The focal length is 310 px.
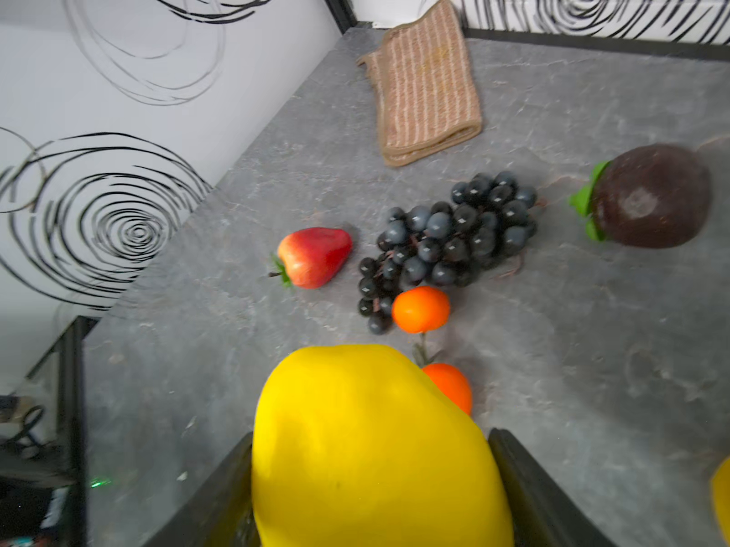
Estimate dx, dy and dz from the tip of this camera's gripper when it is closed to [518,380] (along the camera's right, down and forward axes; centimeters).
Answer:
(10.4, 2.0, 11.5)

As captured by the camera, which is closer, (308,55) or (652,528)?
(652,528)

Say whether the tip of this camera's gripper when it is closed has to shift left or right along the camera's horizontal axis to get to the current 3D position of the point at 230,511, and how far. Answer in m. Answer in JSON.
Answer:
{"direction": "left", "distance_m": 0.033}

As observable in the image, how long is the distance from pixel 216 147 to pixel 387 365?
2.058ft

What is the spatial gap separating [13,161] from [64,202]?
7.1 centimetres

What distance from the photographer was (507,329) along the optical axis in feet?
0.74

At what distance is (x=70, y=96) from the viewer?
1.493 ft

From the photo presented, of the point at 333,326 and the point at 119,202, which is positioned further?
the point at 119,202

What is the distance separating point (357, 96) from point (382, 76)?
47 mm

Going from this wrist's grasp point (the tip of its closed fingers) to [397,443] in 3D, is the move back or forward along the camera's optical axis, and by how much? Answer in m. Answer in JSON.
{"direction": "back", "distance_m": 0.022}

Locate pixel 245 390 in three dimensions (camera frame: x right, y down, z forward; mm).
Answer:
(-124, 115, 327)

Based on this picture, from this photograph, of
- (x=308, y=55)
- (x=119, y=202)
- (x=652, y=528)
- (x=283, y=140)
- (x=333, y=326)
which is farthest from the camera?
(x=308, y=55)

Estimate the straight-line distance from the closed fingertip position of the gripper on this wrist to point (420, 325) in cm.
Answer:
13.8

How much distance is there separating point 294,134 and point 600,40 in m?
0.40

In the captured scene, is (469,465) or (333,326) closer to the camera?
(469,465)

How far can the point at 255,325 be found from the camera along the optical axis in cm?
35.9

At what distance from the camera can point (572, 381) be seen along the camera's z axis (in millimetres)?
195

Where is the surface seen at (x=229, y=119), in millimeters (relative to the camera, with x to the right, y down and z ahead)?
(-251, -269, 577)

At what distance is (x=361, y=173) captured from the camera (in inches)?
14.91

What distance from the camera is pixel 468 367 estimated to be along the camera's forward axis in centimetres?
22.8

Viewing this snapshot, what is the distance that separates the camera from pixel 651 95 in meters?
0.24

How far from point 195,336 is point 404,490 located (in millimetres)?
407

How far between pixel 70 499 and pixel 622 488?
0.55m

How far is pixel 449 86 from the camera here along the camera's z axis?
13.80 inches

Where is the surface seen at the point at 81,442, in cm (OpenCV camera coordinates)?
(-37.9, 21.2, 42.6)

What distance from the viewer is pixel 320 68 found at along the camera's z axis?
549 mm

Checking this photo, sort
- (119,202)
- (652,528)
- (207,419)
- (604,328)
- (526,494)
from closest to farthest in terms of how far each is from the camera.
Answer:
1. (526,494)
2. (652,528)
3. (604,328)
4. (207,419)
5. (119,202)
